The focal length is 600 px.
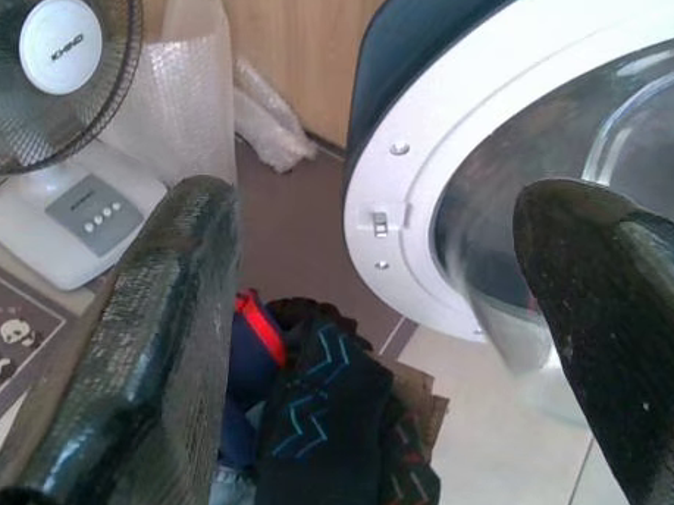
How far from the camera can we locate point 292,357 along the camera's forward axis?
1.676 feet

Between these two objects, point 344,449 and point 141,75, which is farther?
point 141,75

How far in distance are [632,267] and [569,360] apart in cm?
2.3

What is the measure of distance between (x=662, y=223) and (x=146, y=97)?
84.4 cm

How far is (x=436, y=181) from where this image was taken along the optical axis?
1.274ft

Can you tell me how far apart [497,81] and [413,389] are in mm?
286

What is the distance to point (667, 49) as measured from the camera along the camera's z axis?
0.30 meters

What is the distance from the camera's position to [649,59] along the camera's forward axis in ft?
1.00

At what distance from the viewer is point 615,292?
7.2 centimetres

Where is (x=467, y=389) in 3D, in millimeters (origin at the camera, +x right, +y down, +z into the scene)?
(179, 187, 835)

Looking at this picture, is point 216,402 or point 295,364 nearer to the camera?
point 216,402

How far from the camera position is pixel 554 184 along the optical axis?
0.10 metres

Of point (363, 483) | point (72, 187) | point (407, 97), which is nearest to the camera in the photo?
point (407, 97)

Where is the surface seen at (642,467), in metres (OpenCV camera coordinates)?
(0.036, 0.025, 0.072)

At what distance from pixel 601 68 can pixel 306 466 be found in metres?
0.31

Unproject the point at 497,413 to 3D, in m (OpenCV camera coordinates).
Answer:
(0.215, 0.214, 0.819)

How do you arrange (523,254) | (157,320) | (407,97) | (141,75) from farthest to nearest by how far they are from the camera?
1. (141,75)
2. (407,97)
3. (523,254)
4. (157,320)

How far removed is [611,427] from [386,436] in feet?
1.25

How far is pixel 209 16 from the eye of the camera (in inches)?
32.96

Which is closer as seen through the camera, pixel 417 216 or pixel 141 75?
pixel 417 216

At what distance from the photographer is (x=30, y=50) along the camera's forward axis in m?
0.56

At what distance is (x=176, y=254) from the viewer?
2.76 inches

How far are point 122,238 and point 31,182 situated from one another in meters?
0.18
